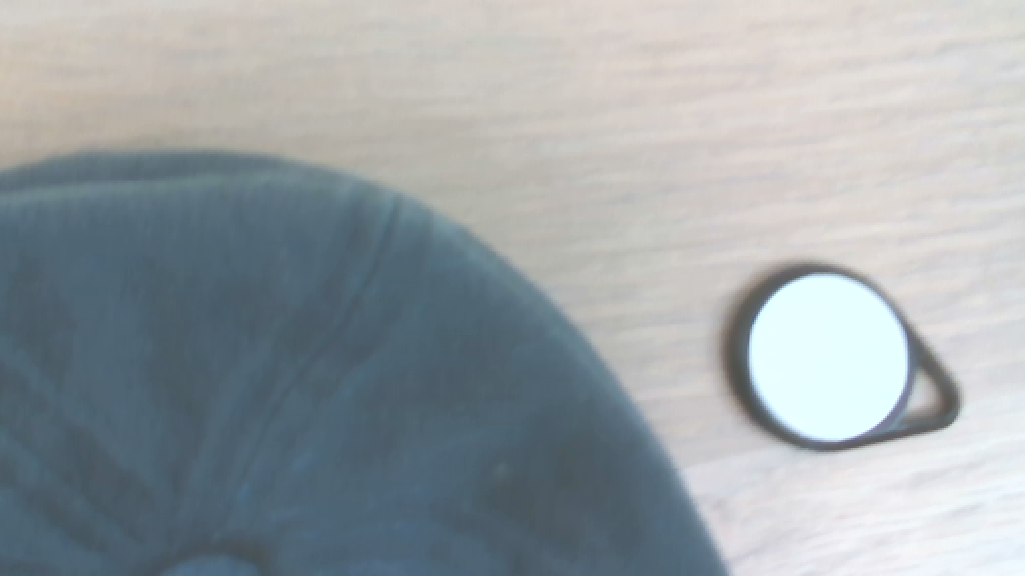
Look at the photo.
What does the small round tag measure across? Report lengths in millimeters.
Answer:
33
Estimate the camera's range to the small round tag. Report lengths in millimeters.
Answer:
215
